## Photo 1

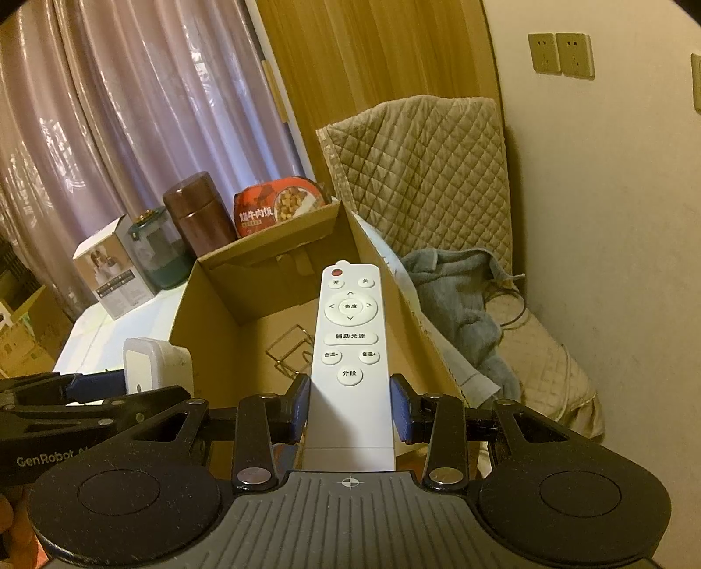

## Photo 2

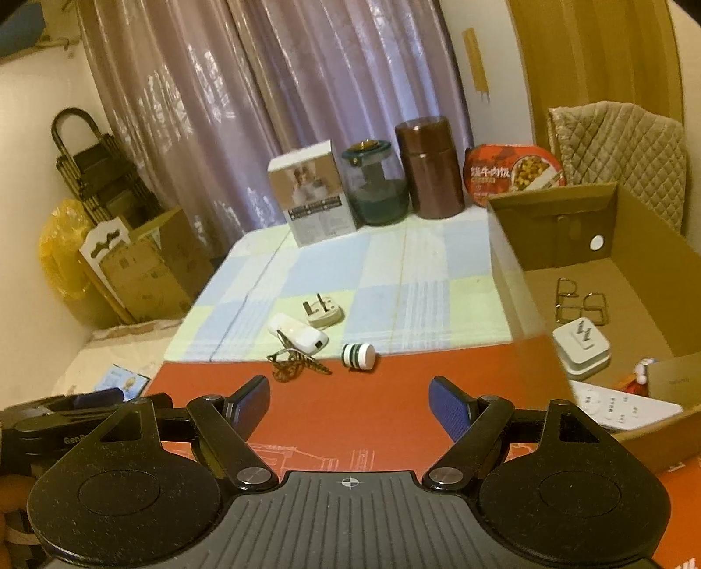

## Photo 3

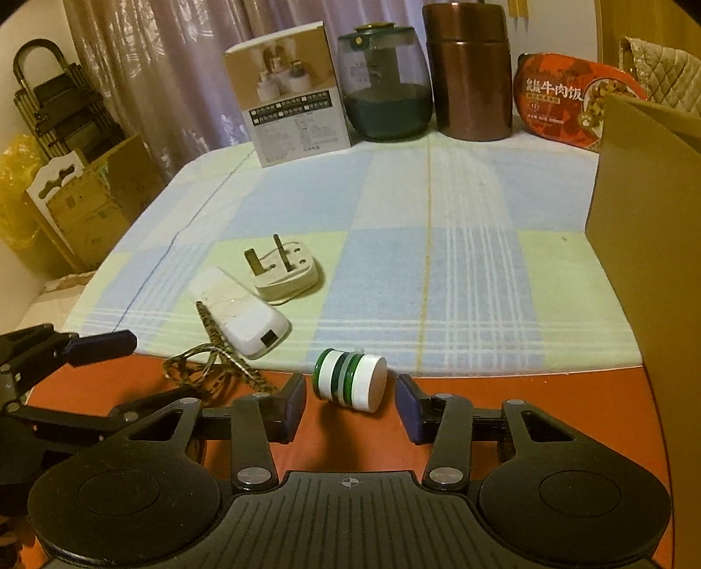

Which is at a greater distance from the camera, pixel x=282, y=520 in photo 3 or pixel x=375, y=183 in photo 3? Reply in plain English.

Looks like pixel x=375, y=183 in photo 3.

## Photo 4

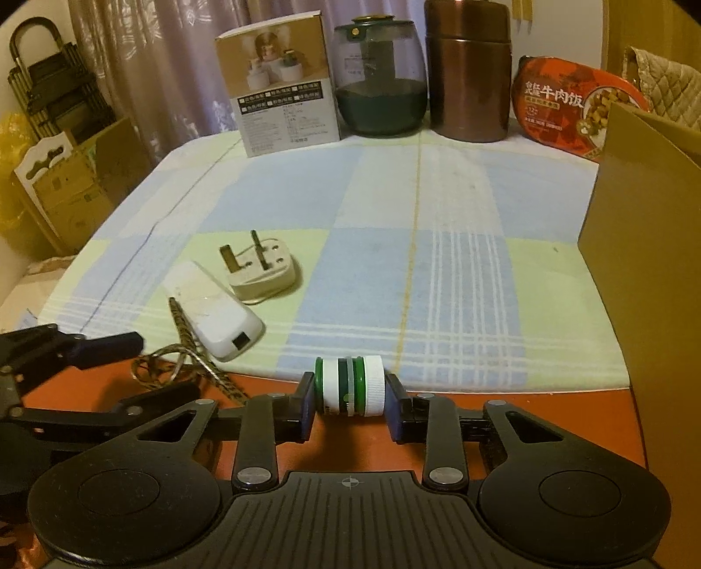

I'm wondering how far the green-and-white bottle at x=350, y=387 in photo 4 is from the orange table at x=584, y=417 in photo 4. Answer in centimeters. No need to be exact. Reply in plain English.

Estimated: 14 cm.

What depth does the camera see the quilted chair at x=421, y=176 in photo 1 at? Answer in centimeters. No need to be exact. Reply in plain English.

The quilted chair at x=421, y=176 in photo 1 sits about 67 cm away.

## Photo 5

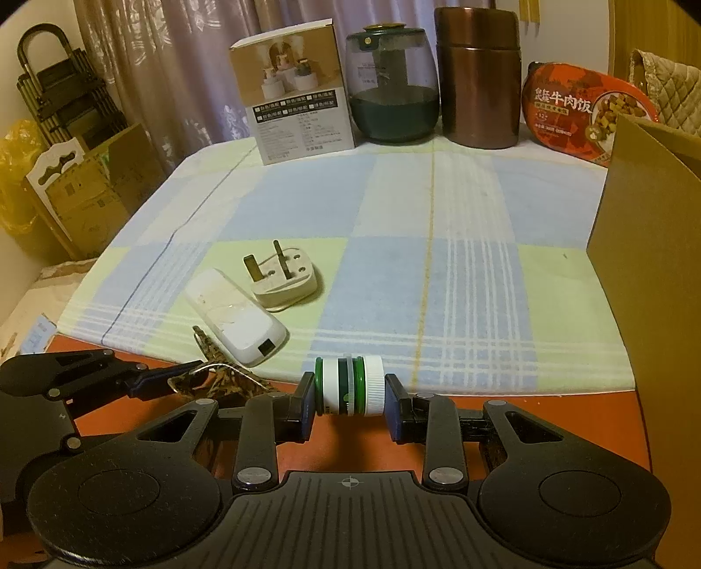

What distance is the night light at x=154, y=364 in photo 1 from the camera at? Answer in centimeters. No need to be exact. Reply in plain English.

16 cm.

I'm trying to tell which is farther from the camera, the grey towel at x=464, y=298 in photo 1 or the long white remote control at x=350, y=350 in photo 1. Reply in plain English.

The more distant is the grey towel.

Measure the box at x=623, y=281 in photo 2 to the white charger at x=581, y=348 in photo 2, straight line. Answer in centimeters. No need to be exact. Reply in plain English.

I'd say 19 cm.

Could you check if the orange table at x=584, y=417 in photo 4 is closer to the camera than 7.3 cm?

No.

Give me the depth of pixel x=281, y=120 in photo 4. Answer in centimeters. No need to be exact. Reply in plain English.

I'd say 38 cm.

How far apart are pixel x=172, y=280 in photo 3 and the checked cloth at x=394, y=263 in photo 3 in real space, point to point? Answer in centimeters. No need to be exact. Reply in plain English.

Straight line: 22 cm.

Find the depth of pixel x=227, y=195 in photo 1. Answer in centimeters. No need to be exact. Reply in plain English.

Maybe 144 cm.

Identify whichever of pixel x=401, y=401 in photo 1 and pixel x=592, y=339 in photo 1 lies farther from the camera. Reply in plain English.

I'd go with pixel x=592, y=339 in photo 1.

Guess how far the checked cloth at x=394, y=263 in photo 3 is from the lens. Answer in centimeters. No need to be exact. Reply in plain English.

Approximately 25 cm.

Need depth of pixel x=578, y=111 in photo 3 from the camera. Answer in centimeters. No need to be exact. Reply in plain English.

Depth: 30 cm.

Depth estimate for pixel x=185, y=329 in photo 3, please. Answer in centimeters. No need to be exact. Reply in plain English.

Looks like 25 cm.

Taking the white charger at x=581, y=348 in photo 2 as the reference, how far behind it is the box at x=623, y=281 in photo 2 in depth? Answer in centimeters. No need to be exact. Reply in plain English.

Around 7 cm deeper.

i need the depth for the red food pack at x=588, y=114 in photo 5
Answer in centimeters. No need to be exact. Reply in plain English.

Its depth is about 29 cm.

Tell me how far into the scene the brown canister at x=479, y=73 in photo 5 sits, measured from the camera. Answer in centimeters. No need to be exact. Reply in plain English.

Maybe 31 cm.

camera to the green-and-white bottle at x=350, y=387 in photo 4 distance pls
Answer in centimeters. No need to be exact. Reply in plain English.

Its depth is about 13 cm.

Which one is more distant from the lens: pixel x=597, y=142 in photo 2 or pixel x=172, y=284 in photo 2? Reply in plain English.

Pixel x=172, y=284 in photo 2, it's more distant.

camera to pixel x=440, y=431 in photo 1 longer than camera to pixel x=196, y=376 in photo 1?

No.

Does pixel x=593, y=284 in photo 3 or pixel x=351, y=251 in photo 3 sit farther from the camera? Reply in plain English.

The more distant is pixel x=351, y=251 in photo 3.

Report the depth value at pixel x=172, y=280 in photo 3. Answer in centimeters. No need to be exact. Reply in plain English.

It's roughly 31 cm from the lens.

